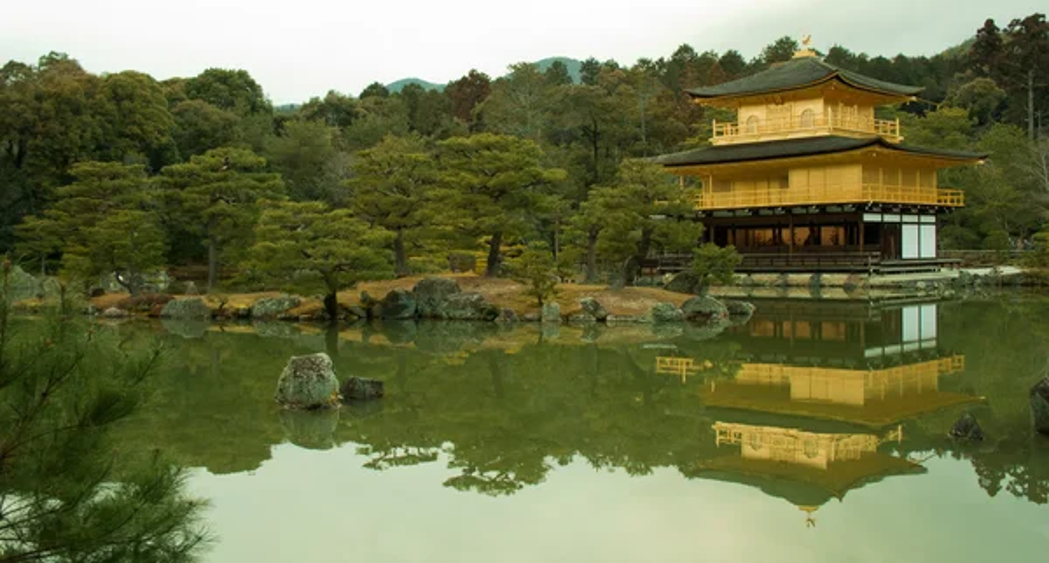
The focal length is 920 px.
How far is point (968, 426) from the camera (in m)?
8.40
